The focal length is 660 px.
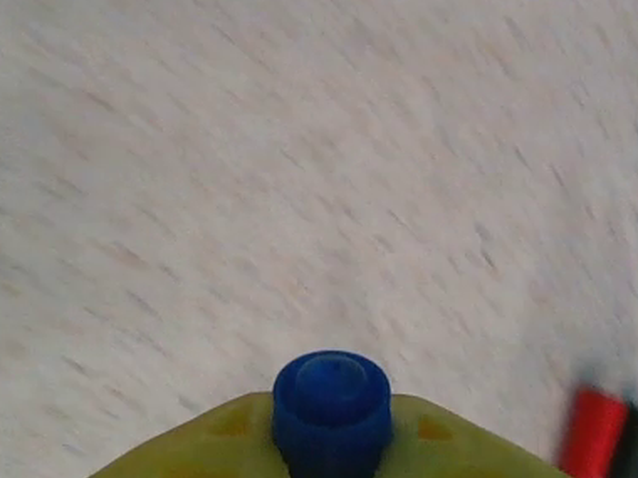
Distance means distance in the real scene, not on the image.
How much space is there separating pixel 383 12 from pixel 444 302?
0.319 feet

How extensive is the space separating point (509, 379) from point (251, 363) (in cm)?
9.8

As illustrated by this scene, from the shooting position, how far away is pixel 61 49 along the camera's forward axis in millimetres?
165

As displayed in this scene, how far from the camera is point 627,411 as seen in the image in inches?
9.92

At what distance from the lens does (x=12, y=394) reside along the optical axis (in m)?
0.18

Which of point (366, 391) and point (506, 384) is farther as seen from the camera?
point (506, 384)

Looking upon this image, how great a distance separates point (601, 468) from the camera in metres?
0.24

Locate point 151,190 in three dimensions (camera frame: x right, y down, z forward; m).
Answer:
(-0.046, -0.014, 0.180)

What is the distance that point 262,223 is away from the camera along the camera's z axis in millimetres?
194

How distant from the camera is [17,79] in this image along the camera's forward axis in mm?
163

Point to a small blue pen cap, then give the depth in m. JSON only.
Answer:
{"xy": [331, 398], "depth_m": 0.079}

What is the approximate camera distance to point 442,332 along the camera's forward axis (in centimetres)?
22.5

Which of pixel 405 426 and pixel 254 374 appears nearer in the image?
pixel 405 426

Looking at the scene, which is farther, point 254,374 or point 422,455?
point 254,374

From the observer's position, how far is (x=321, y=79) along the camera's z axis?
193 mm

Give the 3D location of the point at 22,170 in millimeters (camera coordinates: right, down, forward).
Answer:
(-76, -18, 167)

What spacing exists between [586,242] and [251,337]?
13.1 centimetres

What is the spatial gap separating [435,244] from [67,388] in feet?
0.39
